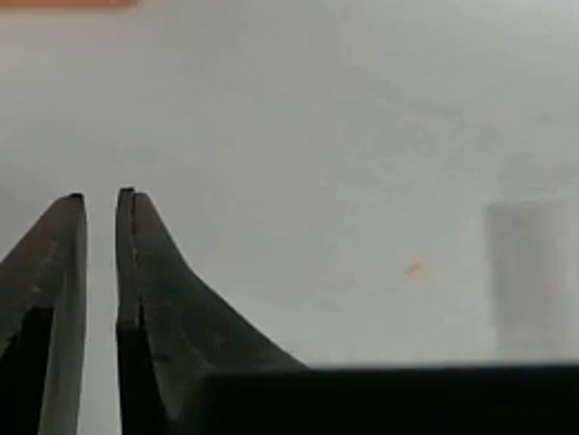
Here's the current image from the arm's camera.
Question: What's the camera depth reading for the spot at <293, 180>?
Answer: 23.9cm

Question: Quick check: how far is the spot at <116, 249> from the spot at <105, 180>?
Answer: 12.8cm

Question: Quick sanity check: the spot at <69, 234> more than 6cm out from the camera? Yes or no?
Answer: yes

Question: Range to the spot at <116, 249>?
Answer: 11.5cm

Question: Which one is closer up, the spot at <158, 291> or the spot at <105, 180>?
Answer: the spot at <158, 291>

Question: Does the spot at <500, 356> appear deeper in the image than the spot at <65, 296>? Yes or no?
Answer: yes

